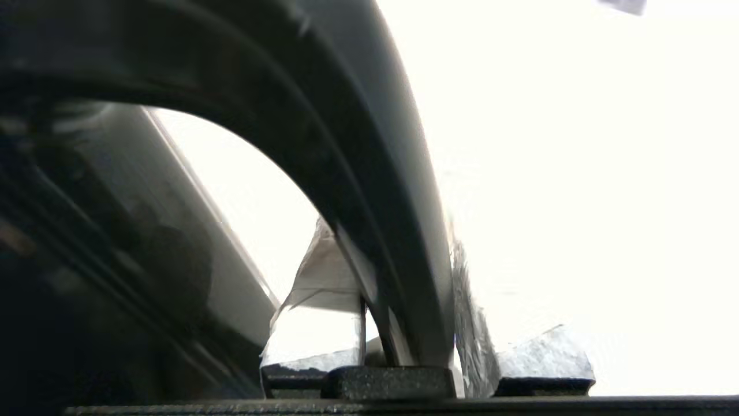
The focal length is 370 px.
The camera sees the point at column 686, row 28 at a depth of 14.6 in.
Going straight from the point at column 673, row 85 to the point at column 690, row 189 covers 4.3 in.
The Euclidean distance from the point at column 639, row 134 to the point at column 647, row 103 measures 1.5 in.
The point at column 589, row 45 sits 14.1 in from the camera.
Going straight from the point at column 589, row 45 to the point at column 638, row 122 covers 3.6 in.
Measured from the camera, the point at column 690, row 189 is 11.8 in away.
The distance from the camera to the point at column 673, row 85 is 13.5 in.
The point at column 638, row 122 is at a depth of 12.9 in.
